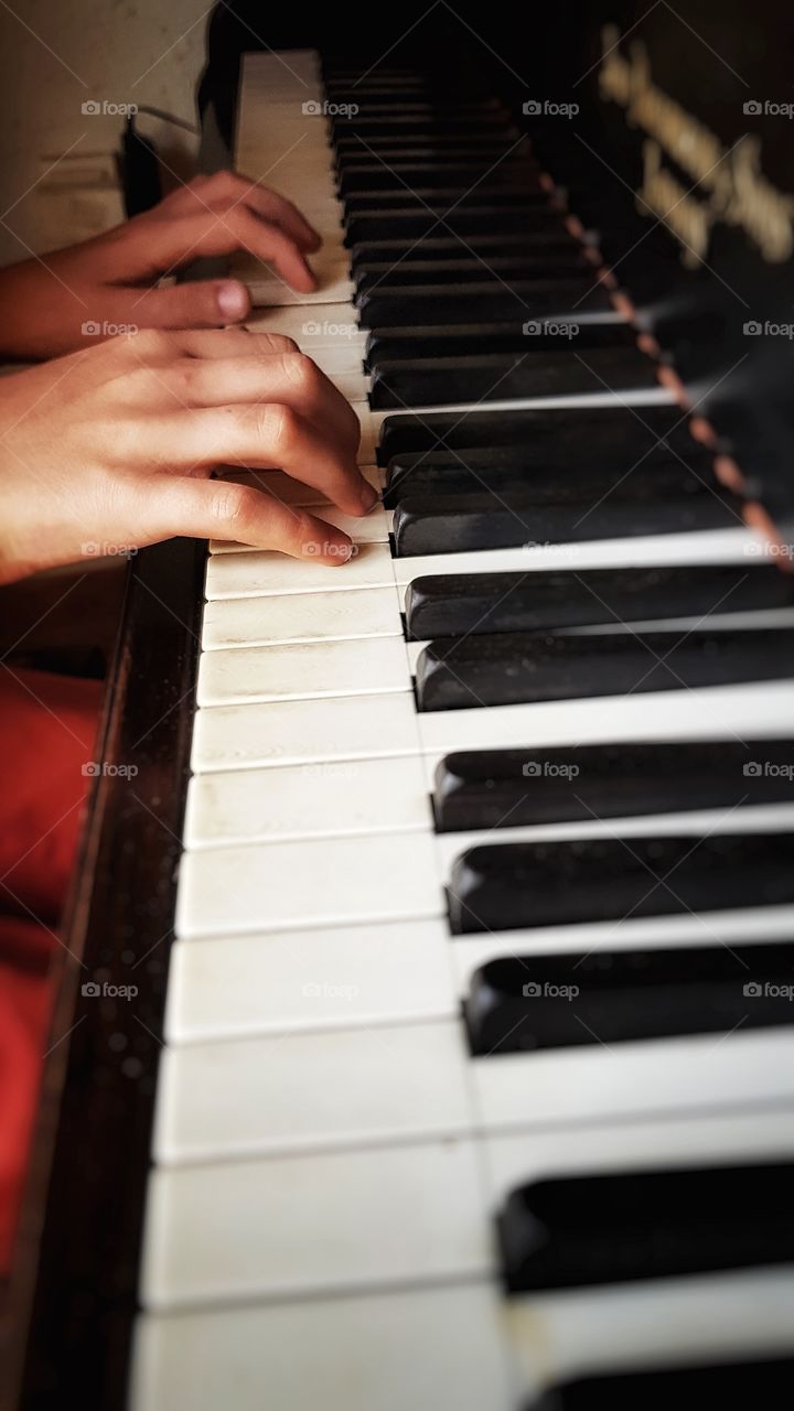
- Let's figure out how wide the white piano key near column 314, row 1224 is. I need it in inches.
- 0.8 in
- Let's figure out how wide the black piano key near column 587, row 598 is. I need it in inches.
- 0.5 in
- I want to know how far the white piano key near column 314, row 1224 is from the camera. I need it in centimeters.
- 24.6 cm
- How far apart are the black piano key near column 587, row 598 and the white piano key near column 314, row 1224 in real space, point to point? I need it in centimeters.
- 14.7 cm
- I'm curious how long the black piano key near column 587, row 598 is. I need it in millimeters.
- 82 mm
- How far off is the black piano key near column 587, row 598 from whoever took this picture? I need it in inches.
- 13.2 in
